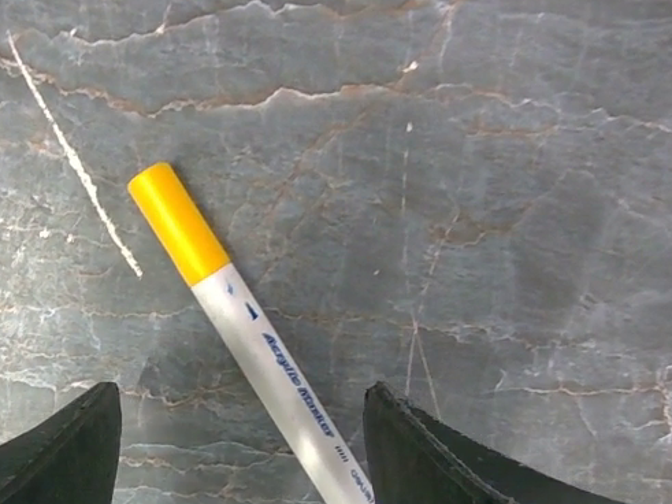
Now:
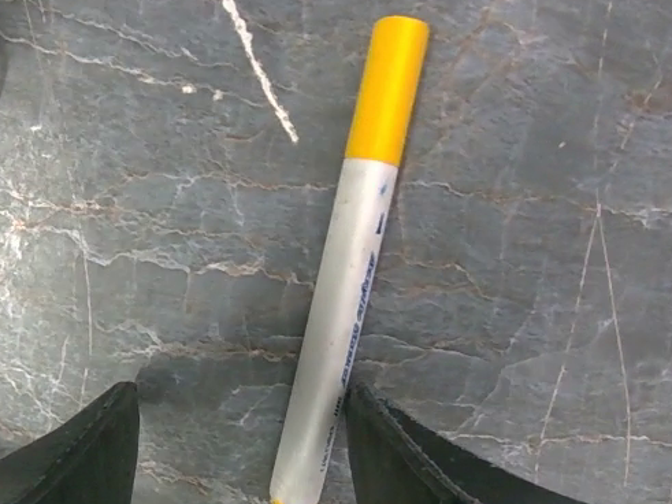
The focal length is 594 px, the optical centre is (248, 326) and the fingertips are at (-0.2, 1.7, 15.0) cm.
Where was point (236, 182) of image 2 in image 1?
[91, 312]
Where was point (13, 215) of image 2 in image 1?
out of view
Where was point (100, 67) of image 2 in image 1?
out of view
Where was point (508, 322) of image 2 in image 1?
[343, 428]
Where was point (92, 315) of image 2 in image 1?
out of view
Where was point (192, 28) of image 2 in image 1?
[44, 183]
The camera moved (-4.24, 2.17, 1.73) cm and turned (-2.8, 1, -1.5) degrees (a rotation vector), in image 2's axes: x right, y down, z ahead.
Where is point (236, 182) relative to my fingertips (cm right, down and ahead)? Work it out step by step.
Same point in image 1: (91, 312)
Lens distortion: small
With the camera's turn undone = (91, 312) rotated by (2.8, -1, 1.5) degrees = (80, 278)
Shift in x = 80 - 236 = -156 px
Pixels from centre = 80 - 248 = -168 px
Depth = (focal length * move right - pixels from centre * move ahead) / shift = (594 * (-4.24) - (-168) * 1.73) / (-156) = (-2518.56 - (-290.64)) / (-156) = -2227.92 / (-156) = 14.3 cm
Right of the camera = (x - centre x) * depth / focal length = (236 - 248) * 14.3 / 594 = -0.3 cm
Down from the camera = (y - centre y) * depth / focal length = (182 - 326) * 14.3 / 594 = -3.5 cm
From the fingertips = (right, down, depth) - fingertips = (-0.3, -3.5, 14.3) - (-0.2, 1.7, 15.0) = (-0.1, -5.2, -0.7) cm
Would the fingertips close on that exact spot? no
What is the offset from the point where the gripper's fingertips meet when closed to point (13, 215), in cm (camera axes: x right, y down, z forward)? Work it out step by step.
Same point in image 1: out of view, so can't triangulate
Depth by eye ≈ 14.6 cm
Right of the camera = (x - centre x) * depth / focal length = (13 - 248) * 14.6 / 594 = -5.8 cm
Down from the camera = (y - centre y) * depth / focal length = (215 - 326) * 14.6 / 594 = -2.7 cm
From the fingertips = (right, down, depth) - fingertips = (-5.8, -2.7, 14.6) - (-0.2, 1.7, 15.0) = (-5.6, -4.4, -0.4) cm
Would the fingertips close on that exact spot? no
